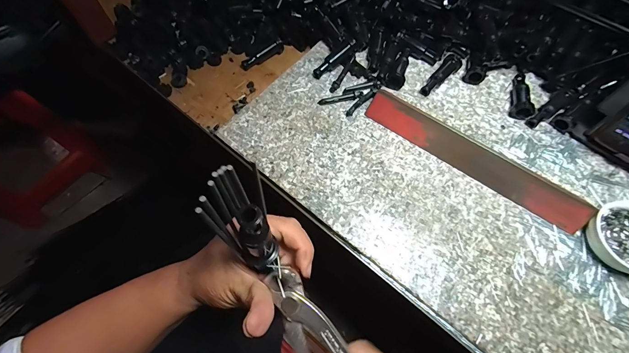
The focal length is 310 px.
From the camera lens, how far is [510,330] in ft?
0.981

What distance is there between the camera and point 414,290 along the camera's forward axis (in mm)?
311

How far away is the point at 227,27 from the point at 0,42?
71.0cm

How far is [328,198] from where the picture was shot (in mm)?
347

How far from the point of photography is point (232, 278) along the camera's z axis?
0.221 meters

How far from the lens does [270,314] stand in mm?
192

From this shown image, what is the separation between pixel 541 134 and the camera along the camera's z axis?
396 mm

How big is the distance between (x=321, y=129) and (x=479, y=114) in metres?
0.207

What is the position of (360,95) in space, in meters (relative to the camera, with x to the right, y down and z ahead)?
(0.060, -0.106, 0.404)

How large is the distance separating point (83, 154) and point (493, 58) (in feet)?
4.296

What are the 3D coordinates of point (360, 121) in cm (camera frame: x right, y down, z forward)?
(5.8, -6.9, 39.3)

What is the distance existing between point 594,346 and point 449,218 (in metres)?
0.166

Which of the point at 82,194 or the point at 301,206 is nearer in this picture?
the point at 301,206

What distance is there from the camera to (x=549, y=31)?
41.2 centimetres

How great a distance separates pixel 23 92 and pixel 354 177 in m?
1.057

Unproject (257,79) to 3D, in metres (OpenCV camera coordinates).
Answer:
(-0.083, -0.142, 0.449)

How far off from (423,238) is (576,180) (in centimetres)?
20.4

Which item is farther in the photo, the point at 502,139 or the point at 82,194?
the point at 82,194

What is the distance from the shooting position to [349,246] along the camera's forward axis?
33.3 centimetres

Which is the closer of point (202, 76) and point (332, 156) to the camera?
point (332, 156)

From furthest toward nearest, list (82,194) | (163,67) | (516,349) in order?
(82,194), (163,67), (516,349)

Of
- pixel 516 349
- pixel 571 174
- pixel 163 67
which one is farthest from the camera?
pixel 163 67

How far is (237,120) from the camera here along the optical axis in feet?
1.275
